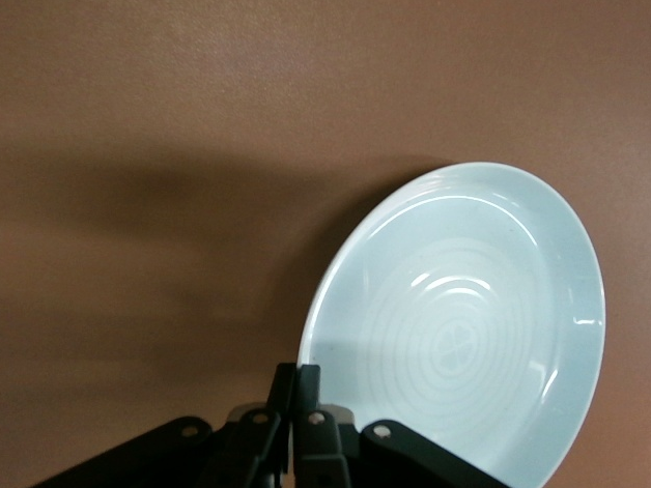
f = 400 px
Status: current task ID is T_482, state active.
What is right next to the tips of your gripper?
The rim of a plate is right next to my gripper tips.
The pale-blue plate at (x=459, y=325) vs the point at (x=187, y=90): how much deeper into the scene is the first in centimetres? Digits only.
4.2
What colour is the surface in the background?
The background surface is brown.
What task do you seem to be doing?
Gripping or handling a plate
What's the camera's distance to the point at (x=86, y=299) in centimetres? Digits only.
17.1
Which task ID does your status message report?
The status message reports task ID T_482.
